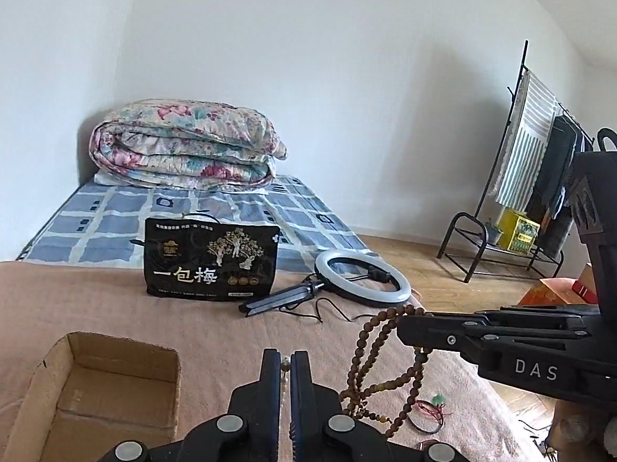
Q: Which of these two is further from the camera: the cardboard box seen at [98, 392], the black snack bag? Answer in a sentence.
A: That would be the black snack bag.
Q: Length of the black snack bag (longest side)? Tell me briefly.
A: close to 235 millimetres
